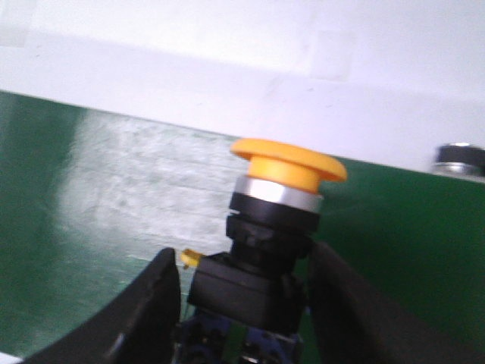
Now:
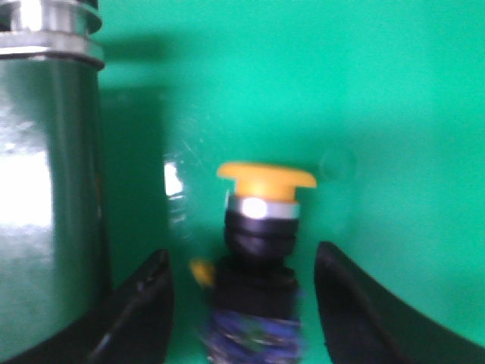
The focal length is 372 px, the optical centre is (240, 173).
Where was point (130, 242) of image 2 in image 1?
out of view
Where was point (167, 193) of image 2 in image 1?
out of view
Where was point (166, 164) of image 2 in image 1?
out of view
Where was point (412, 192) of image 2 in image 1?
out of view
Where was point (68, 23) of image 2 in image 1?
out of view
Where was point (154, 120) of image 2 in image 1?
out of view
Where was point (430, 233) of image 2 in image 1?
out of view
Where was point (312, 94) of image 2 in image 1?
out of view
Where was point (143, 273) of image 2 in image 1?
on the gripper
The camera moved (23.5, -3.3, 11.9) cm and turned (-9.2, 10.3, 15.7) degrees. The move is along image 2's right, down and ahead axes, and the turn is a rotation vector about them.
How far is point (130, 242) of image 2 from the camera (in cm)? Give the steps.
Same point in image 1: out of view, so can't triangulate
Estimated depth ≈ 16.4 cm
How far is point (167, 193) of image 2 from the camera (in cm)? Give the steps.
Same point in image 1: out of view, so can't triangulate
Estimated depth ≈ 16.5 cm
